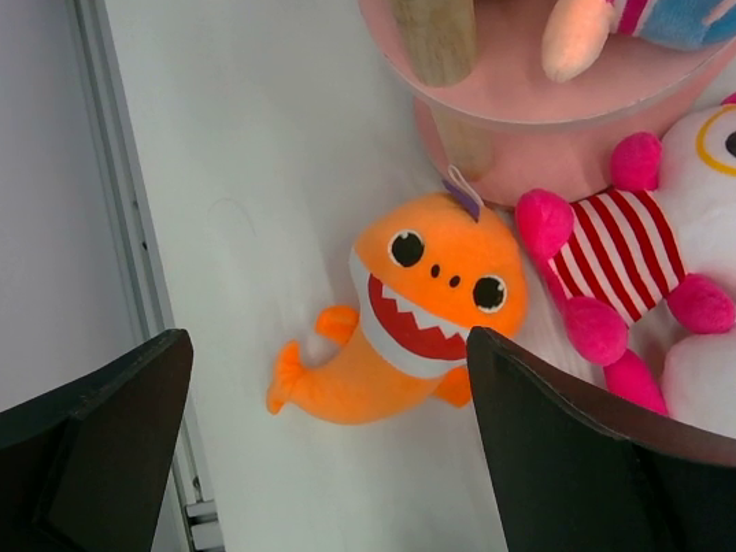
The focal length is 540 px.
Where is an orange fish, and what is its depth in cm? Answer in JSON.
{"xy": [426, 307], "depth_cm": 33.0}
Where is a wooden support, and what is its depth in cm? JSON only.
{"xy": [426, 6], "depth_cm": 17.9}
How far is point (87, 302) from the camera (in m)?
0.511
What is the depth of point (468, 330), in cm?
32.9
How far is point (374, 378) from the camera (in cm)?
36.9
